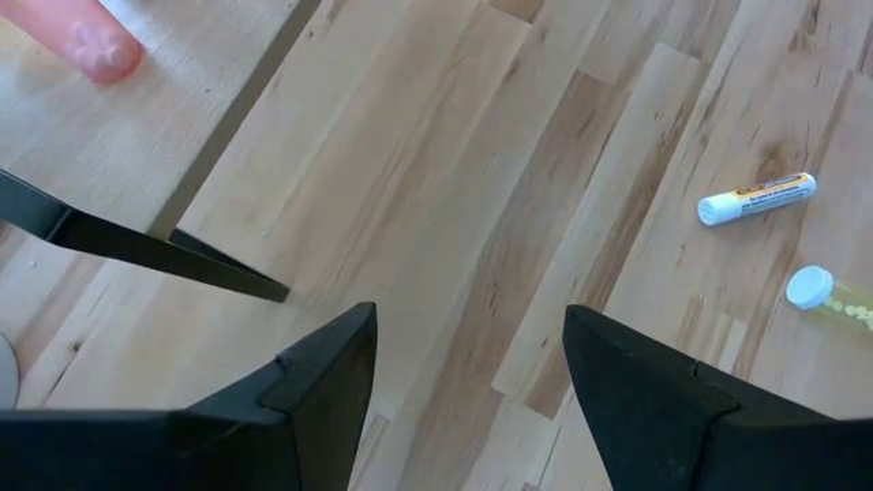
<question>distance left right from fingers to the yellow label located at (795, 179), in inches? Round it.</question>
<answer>9 inches right.</answer>
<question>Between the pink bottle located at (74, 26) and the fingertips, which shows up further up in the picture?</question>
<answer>The pink bottle located at (74, 26).</answer>
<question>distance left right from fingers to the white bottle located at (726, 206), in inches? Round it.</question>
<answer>7 inches right.</answer>
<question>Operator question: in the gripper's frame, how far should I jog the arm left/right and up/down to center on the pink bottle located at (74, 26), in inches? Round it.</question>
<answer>5 inches left and 3 inches up.</answer>
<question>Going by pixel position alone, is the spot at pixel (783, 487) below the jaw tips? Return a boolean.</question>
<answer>True.</answer>
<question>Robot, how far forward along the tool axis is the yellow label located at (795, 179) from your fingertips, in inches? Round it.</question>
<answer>7 inches.</answer>
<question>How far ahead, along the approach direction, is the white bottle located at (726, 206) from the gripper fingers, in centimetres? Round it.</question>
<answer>18 centimetres.</answer>
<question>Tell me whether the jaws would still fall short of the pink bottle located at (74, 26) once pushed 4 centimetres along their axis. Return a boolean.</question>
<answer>True</answer>
